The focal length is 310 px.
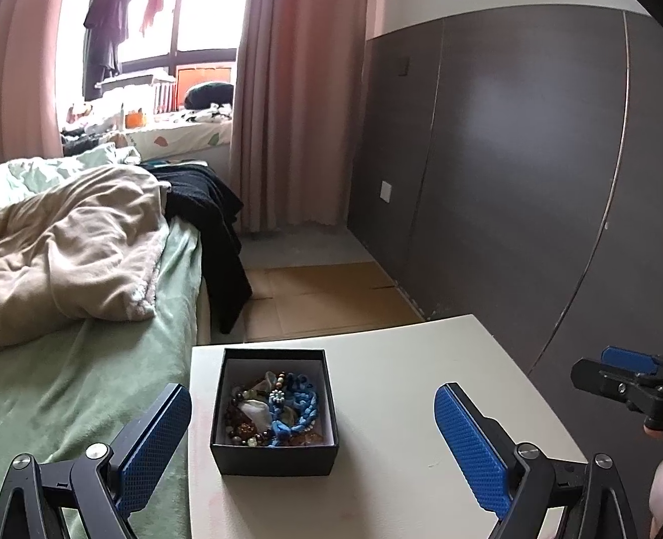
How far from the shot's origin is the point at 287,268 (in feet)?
4.755

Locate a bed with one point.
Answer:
[48, 401]

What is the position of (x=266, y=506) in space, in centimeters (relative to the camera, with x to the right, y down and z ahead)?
(-5.3, 20.2, 20.4)

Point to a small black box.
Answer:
[276, 458]

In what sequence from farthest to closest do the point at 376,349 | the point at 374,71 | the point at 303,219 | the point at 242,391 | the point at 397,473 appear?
1. the point at 303,219
2. the point at 374,71
3. the point at 376,349
4. the point at 242,391
5. the point at 397,473

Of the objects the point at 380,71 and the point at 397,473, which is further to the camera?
the point at 380,71

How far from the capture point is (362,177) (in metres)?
1.662

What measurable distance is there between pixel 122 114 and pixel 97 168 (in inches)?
41.51

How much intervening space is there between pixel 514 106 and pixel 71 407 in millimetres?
1122

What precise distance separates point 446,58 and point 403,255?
86.0 centimetres

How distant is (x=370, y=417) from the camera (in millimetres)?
308

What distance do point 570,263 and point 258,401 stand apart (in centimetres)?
73.3

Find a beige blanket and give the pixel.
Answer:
(43, 260)

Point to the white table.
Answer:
(384, 526)

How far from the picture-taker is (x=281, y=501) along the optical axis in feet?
0.692

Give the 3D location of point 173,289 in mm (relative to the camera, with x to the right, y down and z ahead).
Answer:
(-271, 30, 481)

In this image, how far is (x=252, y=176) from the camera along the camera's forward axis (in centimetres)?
150.3

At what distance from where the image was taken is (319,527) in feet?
0.633

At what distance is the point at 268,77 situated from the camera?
1.277 m

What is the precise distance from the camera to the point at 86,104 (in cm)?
155.4
